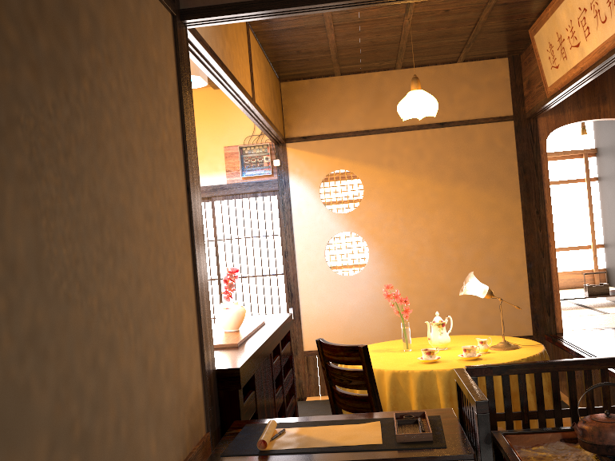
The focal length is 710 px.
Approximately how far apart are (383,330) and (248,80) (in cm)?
298

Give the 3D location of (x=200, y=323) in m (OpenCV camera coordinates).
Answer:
(-0.43, 0.38, 2.84)

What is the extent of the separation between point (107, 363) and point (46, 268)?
1.33 feet

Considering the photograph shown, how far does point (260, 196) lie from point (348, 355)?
3.52m

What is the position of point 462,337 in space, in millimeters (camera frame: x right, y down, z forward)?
(1125, 776, 5158)

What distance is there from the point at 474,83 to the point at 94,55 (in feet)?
17.3

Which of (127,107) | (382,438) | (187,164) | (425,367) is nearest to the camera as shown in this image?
(127,107)

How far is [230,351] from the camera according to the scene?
352cm

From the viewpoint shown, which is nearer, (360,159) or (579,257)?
(360,159)

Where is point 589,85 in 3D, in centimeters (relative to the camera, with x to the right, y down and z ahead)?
(259, -133, 659)

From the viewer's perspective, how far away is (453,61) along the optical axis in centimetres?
668

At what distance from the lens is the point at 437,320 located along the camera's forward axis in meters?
4.70

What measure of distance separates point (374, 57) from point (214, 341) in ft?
11.2

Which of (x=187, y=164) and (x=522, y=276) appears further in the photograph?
(x=522, y=276)

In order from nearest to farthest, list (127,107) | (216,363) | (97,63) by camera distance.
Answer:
(97,63)
(127,107)
(216,363)

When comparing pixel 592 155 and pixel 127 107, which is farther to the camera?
pixel 592 155

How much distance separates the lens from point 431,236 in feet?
22.0

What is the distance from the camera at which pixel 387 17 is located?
515 cm

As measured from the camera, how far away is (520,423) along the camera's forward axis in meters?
4.11

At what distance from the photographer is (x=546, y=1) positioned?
16.8 ft

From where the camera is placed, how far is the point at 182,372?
8.37 feet

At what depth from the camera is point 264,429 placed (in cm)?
258

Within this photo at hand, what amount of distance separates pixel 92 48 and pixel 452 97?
17.1 ft
